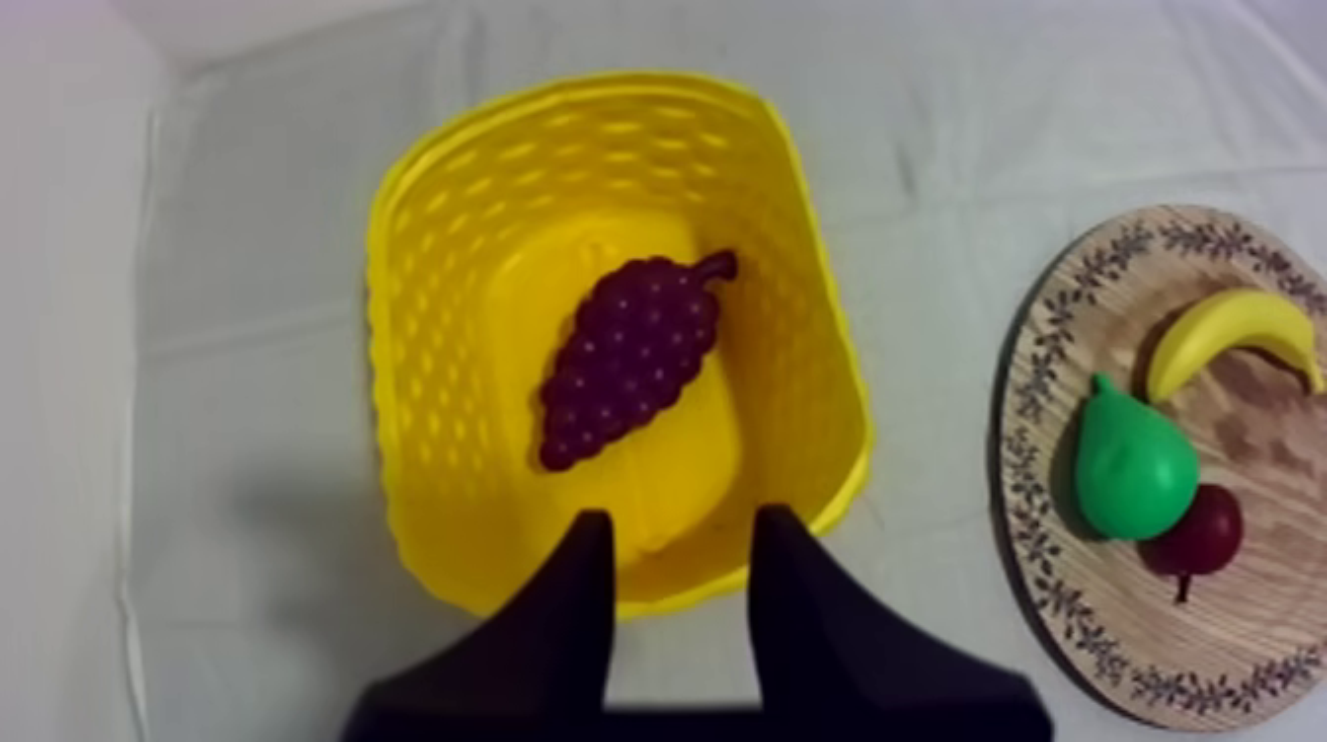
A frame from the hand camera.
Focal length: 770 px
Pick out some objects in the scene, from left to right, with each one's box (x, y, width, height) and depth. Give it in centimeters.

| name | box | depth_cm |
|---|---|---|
| yellow plastic basket | [367, 73, 504, 545] | 40.3 |
| dark red toy cherry | [539, 251, 198, 221] | 36.3 |
| round wooden board | [993, 207, 334, 523] | 33.4 |
| green toy pear | [1074, 373, 125, 168] | 32.0 |
| dark red toy cherry | [1141, 483, 103, 121] | 31.9 |
| yellow toy banana | [1147, 288, 178, 115] | 35.3 |

